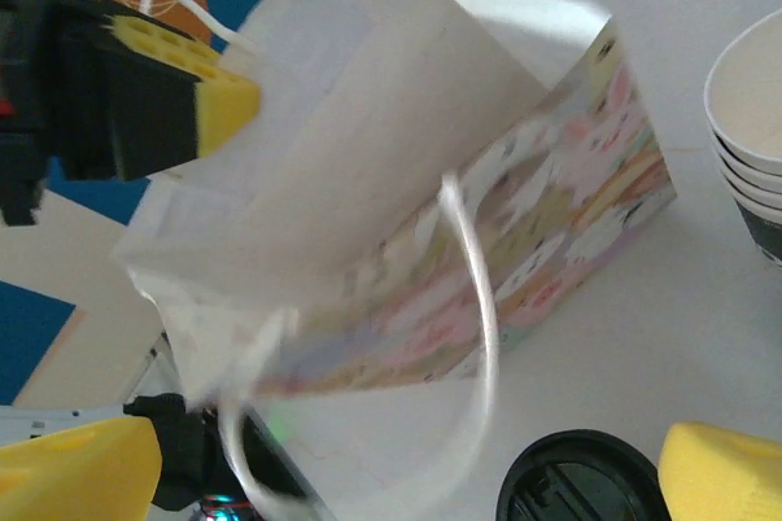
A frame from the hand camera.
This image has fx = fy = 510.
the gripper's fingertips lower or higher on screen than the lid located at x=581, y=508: higher
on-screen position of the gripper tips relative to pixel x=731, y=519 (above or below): above
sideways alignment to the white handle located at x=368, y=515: 3 cm left
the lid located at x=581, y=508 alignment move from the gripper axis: 8 cm right, 13 cm down
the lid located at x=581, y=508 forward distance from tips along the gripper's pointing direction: 9 cm
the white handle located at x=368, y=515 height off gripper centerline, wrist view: 32 cm down
